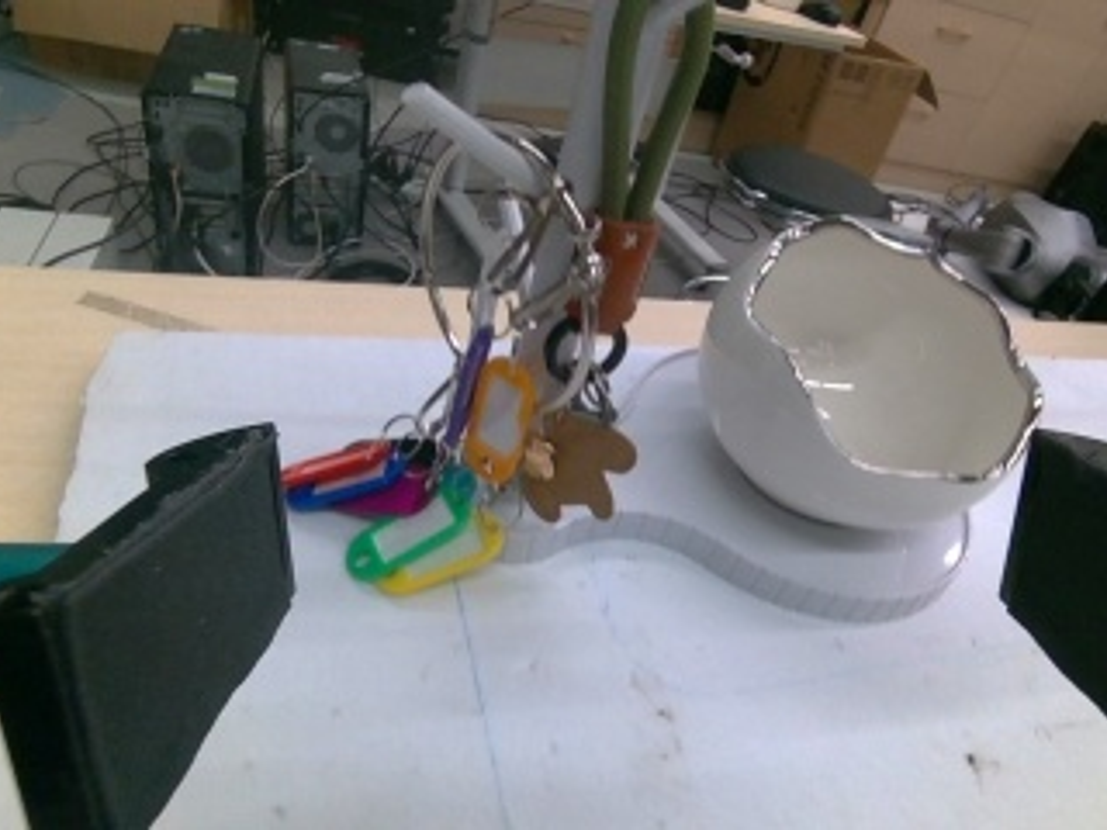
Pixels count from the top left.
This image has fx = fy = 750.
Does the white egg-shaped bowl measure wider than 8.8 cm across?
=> yes
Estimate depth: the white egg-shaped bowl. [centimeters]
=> 36.5 cm
